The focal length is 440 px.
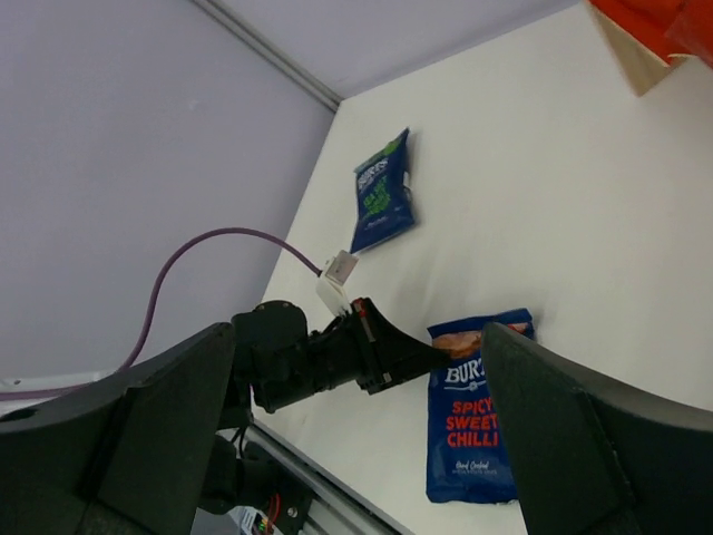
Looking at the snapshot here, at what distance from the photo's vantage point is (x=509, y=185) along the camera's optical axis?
55.0 cm

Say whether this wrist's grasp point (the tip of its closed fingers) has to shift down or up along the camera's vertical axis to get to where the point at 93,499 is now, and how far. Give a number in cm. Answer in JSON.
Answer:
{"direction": "down", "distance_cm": 1.8}

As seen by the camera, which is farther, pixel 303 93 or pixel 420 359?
pixel 303 93

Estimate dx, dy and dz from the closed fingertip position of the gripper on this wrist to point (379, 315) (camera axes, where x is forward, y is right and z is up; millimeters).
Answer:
(330, 22, -28)

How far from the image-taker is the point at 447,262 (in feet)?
1.893

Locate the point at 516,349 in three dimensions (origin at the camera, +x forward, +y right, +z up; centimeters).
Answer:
(11.5, 4.1, -2.0)

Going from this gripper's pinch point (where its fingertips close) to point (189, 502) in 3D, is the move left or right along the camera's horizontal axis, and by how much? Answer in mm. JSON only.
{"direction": "left", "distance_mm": 42}

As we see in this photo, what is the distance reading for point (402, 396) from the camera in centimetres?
54.6

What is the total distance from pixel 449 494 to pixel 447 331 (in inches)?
6.81

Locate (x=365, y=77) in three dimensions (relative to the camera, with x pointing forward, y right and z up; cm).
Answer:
(92.0, 1.1, 41.2)

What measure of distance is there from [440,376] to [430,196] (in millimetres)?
281

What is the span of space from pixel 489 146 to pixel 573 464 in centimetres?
57.5

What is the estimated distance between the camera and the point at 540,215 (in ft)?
1.639

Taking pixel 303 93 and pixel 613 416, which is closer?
pixel 613 416

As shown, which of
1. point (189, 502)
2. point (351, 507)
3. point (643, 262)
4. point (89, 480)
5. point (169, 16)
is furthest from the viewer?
point (169, 16)

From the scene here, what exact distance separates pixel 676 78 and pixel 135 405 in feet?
1.840

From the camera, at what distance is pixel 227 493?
22.29 inches

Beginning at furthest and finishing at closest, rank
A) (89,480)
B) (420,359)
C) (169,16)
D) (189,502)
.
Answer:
1. (169,16)
2. (420,359)
3. (189,502)
4. (89,480)

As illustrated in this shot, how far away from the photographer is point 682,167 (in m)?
0.406

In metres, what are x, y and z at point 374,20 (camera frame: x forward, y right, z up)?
(0.760, 0.024, 0.441)

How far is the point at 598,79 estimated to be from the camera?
0.512 metres

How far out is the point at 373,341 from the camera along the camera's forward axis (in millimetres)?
461

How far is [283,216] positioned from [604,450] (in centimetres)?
95.2

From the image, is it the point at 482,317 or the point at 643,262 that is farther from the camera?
the point at 482,317

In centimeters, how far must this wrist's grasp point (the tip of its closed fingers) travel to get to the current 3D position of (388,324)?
33.2

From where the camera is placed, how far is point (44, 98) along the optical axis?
0.697 metres
